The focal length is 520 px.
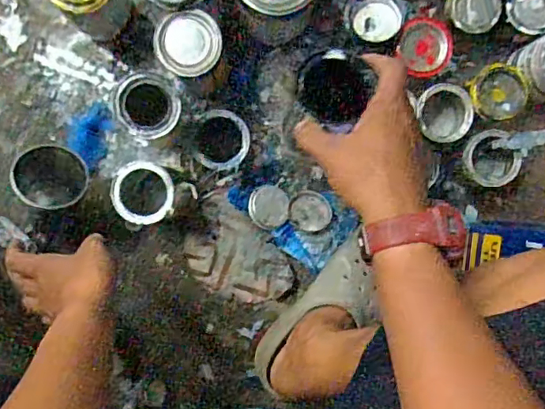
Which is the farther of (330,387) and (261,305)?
(261,305)

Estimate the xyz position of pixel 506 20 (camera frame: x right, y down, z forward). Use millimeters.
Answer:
(302, -236, 676)

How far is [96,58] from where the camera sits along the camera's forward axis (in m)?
0.737

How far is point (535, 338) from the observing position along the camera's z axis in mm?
338

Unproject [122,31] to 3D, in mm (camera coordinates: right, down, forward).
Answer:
(-203, -234, 732)

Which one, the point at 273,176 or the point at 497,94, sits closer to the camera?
the point at 497,94

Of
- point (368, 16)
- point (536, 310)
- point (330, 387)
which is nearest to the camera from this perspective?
point (536, 310)

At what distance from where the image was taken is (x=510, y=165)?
68.9 cm

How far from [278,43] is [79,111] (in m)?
0.291

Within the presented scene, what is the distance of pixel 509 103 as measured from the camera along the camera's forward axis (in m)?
0.688

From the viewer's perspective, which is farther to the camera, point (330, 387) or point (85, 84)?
point (85, 84)

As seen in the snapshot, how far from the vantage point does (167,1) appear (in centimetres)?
60.2

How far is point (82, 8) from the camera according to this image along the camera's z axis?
0.601 m

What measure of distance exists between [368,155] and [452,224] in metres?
0.080

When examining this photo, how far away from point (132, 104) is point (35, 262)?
0.236 m

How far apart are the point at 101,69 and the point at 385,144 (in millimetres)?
492

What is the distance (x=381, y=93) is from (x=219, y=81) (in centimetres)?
35.1

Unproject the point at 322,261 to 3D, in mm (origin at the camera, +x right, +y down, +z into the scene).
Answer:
(71, 82, 727)

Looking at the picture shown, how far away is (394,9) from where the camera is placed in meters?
0.657

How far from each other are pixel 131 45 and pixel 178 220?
249mm

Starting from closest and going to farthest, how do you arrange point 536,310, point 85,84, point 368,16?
point 536,310 → point 368,16 → point 85,84

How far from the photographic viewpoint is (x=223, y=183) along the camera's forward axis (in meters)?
0.738

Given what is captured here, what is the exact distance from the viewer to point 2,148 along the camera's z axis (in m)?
0.729
